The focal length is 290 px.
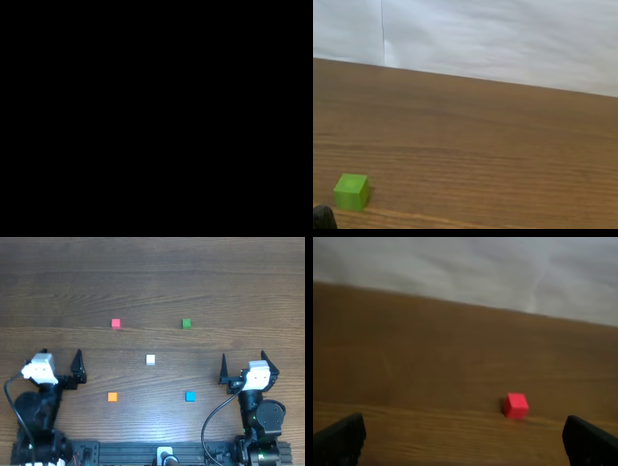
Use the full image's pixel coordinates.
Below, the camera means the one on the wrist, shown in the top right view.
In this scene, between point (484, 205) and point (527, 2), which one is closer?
point (484, 205)

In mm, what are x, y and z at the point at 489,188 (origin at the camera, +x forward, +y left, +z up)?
(349, -29, -90)

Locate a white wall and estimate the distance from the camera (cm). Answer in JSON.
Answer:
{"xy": [569, 33], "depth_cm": 57.9}

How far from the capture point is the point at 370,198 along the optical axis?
12.64 inches

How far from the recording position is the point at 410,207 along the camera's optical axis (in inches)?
12.34

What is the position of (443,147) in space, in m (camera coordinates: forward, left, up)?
(0.418, 0.030, -0.047)

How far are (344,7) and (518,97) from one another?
1.283ft

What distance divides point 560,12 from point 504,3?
4.27 inches

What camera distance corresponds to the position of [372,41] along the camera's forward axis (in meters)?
0.634

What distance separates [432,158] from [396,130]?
0.085m

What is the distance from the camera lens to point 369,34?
0.627m

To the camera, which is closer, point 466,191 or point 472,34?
point 466,191

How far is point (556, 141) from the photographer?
0.453 meters

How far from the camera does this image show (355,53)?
2.136 feet

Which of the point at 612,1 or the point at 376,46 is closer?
the point at 612,1

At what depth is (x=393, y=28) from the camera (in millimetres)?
615

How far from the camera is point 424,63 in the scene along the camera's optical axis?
645 mm

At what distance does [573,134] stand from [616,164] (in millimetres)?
85
